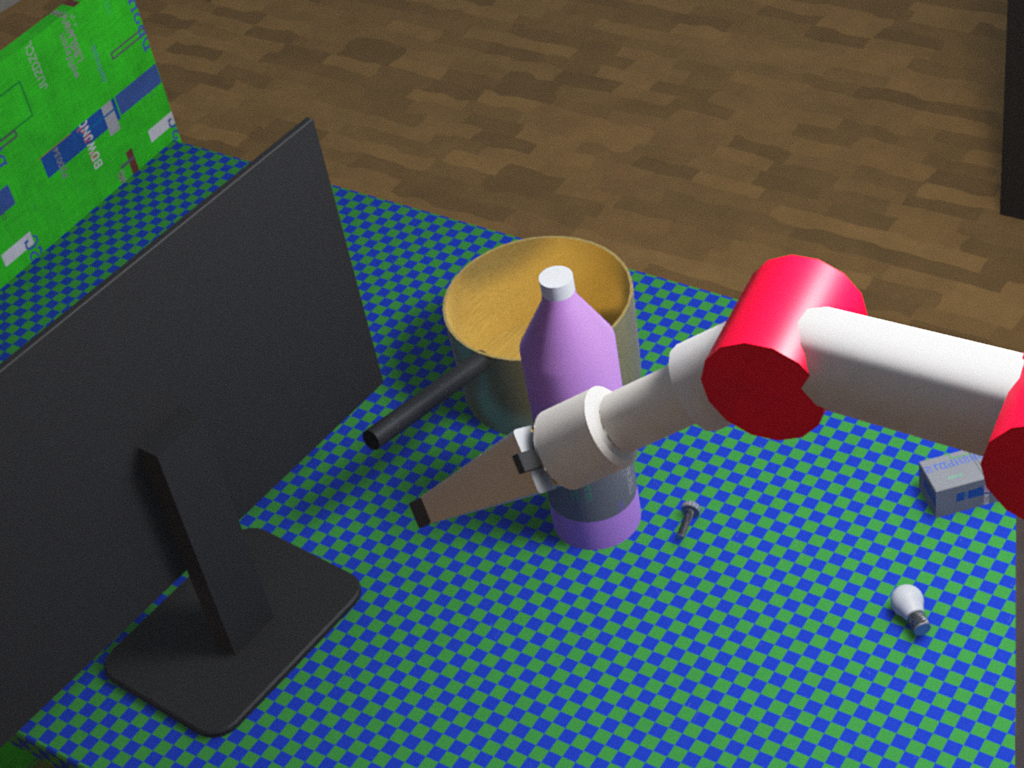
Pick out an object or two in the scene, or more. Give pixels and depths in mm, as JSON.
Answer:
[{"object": "bottle", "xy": [560, 372], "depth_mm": 1639}, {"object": "bolt", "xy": [689, 514], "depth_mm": 1793}]

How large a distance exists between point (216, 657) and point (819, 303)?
2.691 ft

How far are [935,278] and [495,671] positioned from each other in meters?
1.568

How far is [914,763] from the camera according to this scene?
5.124 feet

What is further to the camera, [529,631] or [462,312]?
[462,312]

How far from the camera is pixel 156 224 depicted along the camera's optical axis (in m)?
2.307

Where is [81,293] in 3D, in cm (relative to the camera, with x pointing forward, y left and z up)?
(222.5, 52.1, 11.0)

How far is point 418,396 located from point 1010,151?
5.165 ft

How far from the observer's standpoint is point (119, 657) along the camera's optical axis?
5.810 feet

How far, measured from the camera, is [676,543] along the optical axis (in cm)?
178.5

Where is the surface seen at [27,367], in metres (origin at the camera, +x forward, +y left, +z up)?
(1.454, 0.383, 0.013)

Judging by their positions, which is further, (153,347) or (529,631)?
(529,631)

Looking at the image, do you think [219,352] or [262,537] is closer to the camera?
[219,352]

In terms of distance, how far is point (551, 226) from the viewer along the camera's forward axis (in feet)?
10.773

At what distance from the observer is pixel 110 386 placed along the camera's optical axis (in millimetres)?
1535

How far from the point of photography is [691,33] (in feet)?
12.068

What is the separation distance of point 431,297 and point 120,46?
551 millimetres

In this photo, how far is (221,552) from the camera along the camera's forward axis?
1682 millimetres
